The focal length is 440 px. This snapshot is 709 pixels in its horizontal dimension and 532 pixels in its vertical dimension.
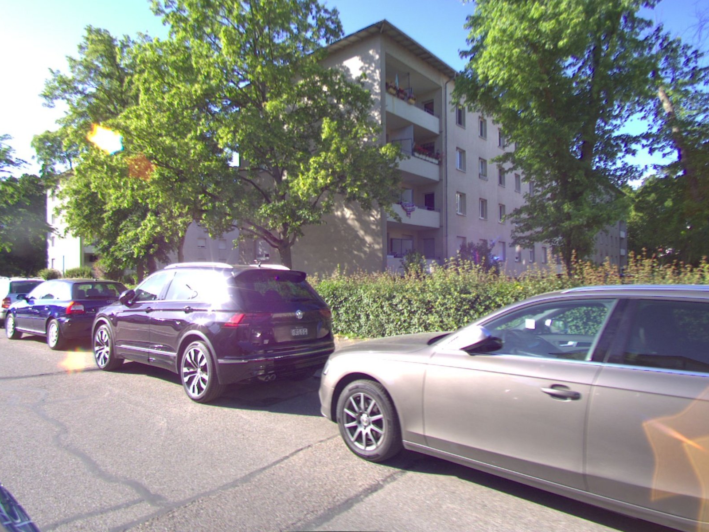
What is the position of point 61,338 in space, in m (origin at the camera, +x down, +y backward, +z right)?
(1.39, -8.55, -5.80)

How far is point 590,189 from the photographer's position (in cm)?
1671

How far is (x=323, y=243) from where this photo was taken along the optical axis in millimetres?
24202

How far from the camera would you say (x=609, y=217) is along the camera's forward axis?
15.4 m

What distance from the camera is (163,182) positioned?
59.8 ft

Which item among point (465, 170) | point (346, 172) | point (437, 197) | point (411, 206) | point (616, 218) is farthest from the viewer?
point (465, 170)

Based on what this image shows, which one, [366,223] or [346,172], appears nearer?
[346,172]

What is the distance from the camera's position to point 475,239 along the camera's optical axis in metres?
29.9

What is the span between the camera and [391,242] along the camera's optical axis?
82.8 ft

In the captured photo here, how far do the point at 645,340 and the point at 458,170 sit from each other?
84.5ft

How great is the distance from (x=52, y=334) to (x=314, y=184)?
25.9 ft

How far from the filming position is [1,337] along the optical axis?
9.83 metres

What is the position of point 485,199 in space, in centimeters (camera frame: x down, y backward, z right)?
(-458, -3142, 918)

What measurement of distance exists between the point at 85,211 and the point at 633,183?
91.1 ft

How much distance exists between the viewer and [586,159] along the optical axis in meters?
16.4

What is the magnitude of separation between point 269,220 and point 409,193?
7947mm

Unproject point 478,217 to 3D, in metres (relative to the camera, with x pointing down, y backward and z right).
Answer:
(-3.19, -30.40, 8.43)

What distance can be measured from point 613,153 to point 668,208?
15.0ft

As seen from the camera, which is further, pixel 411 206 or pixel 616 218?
pixel 411 206

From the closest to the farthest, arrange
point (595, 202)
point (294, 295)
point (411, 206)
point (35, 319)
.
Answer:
point (294, 295)
point (35, 319)
point (595, 202)
point (411, 206)

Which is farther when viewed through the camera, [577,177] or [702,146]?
[702,146]

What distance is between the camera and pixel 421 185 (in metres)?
27.4

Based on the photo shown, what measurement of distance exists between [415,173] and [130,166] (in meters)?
15.0
